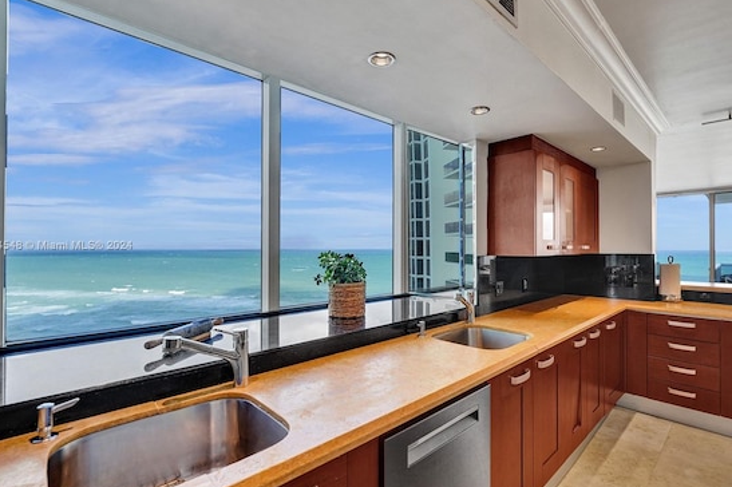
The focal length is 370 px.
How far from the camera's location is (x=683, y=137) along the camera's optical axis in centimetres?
371

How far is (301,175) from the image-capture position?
232cm

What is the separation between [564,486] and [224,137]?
8.94 feet

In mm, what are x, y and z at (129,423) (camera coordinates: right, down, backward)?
(-649, 497, -1069)

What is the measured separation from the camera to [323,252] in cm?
203

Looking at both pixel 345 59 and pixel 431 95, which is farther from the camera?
pixel 431 95

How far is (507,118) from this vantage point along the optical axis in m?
2.18

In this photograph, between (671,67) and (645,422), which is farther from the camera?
(645,422)

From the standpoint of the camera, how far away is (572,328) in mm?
2072

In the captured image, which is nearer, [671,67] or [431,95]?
[431,95]

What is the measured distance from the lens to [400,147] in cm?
275

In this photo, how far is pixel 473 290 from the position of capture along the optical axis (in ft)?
8.48

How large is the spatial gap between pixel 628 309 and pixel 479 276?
4.33ft

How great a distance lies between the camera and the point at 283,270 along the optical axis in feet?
7.14

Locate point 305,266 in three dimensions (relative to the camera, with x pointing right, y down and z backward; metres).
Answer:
(-0.35, 0.14, -2.25)

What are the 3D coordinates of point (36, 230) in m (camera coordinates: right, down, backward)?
(-1.26, -0.05, -1.52)

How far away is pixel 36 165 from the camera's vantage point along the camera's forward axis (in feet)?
5.04

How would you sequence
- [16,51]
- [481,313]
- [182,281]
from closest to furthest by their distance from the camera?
[16,51]
[182,281]
[481,313]

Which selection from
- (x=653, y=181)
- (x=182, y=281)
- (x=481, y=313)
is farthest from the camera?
(x=653, y=181)

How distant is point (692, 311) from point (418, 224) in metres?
2.12

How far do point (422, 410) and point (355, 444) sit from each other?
275 mm

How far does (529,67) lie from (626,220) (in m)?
2.46

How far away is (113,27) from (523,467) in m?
2.70
